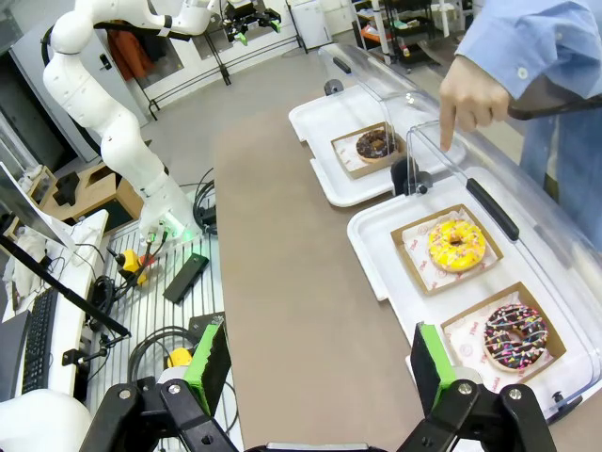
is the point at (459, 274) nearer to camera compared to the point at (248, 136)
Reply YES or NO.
YES
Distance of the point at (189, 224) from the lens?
~982 millimeters
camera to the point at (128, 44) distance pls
~3126 millimeters
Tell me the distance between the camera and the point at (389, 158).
~700 millimeters
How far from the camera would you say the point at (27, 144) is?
~3599 millimeters
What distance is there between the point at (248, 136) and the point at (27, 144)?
~4712 millimeters
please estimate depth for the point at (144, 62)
~3373 millimeters
